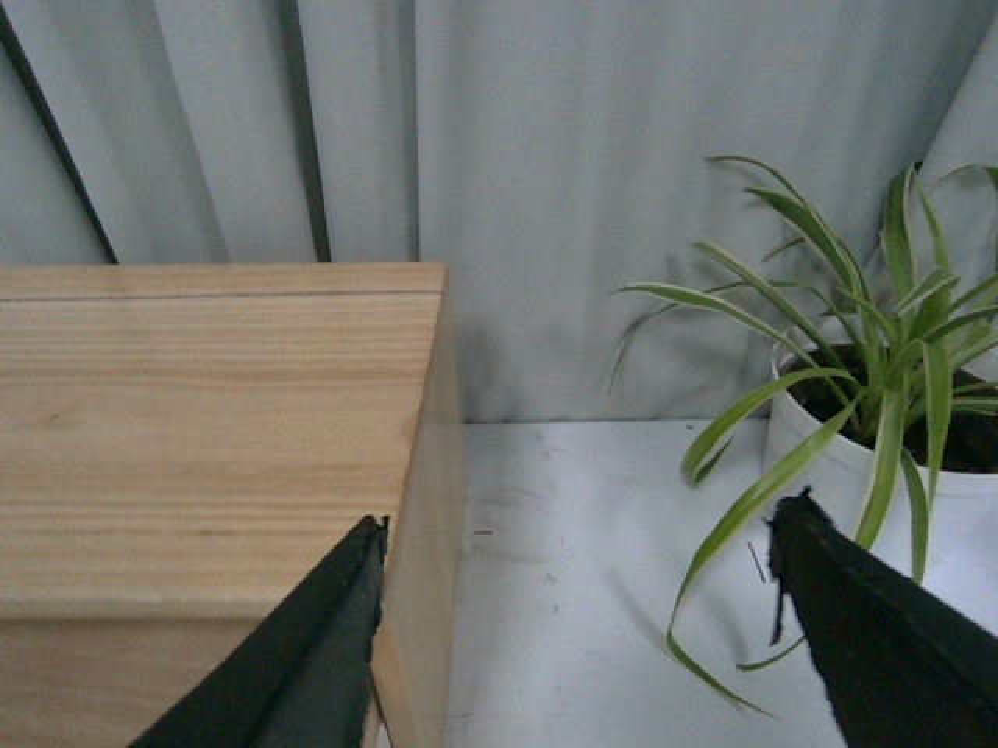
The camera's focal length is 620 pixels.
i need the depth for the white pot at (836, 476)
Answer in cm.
41.2 cm
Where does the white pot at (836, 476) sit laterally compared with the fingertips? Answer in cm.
right: 21.6 cm
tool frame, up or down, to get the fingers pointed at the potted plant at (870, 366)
down
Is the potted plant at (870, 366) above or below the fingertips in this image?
above
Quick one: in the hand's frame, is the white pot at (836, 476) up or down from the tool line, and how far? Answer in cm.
down: 19.1 cm
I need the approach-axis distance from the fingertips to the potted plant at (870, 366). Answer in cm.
29.3 cm
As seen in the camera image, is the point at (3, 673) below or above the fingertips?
below
